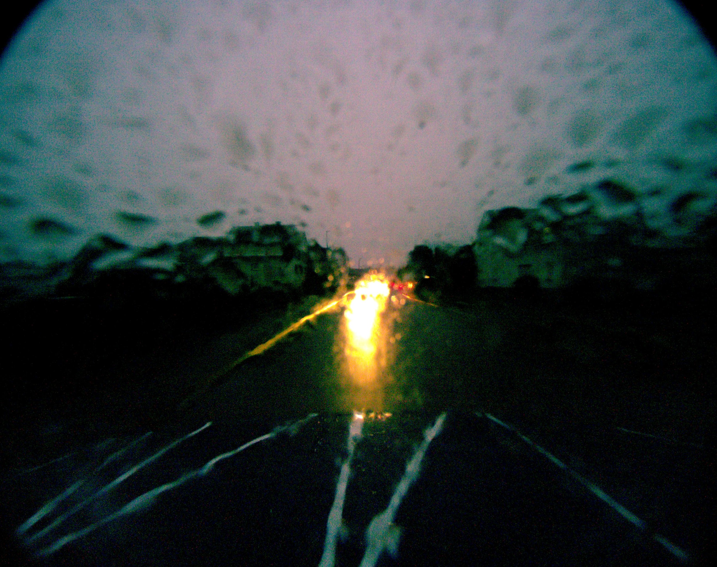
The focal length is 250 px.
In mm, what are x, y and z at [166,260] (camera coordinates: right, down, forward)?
(-34951, -4705, 45478)

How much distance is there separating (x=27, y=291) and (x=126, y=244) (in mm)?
16906

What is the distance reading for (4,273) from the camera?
23880 millimetres

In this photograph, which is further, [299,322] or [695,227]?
[695,227]

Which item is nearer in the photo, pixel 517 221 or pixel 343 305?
pixel 343 305

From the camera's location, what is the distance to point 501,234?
25103 millimetres

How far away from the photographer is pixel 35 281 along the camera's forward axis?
86.0 feet

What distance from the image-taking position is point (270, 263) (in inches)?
1293

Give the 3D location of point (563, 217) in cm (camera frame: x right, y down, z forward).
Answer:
(1479, -502, 1831)

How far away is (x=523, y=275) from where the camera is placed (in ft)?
73.5

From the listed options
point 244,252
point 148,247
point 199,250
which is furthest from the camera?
point 148,247

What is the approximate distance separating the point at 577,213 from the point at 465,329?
15.1 meters

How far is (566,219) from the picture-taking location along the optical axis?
1795cm

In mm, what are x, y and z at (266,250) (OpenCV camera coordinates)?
(-12200, -4714, 32934)

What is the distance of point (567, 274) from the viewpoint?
57.3 ft

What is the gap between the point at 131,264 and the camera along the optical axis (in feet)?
125

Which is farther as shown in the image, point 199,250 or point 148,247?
point 148,247

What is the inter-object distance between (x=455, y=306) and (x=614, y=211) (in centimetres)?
1286

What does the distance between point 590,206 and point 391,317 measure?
16.4 m

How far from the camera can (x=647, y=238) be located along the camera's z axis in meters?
16.8

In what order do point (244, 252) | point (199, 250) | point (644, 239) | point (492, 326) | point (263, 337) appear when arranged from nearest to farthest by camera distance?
point (263, 337) → point (492, 326) → point (644, 239) → point (244, 252) → point (199, 250)

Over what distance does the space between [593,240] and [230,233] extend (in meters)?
40.1

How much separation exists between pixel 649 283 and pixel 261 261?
40.0 metres
